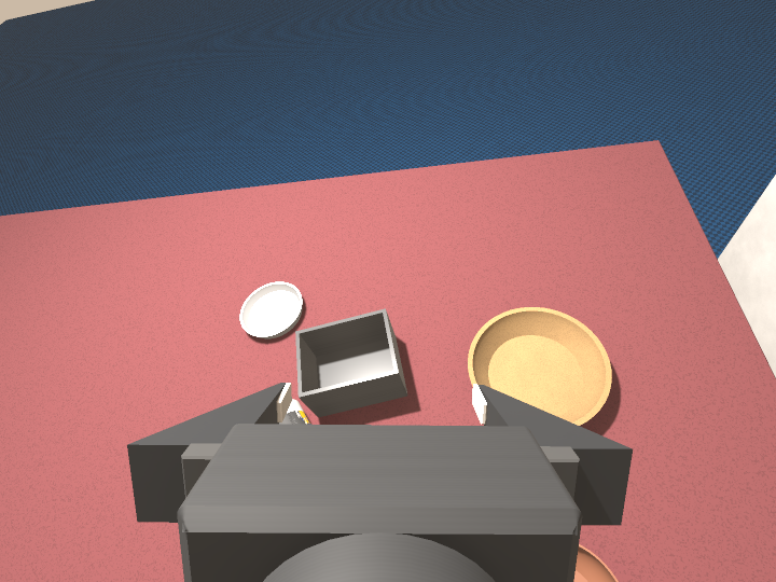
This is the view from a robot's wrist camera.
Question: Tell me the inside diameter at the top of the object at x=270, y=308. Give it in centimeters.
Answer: 7.7 centimetres

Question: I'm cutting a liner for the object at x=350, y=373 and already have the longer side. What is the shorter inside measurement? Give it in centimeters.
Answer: 6.8 centimetres

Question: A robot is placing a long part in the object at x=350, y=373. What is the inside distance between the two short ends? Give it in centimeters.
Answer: 9.2 centimetres

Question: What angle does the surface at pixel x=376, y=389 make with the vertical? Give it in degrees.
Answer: 0°

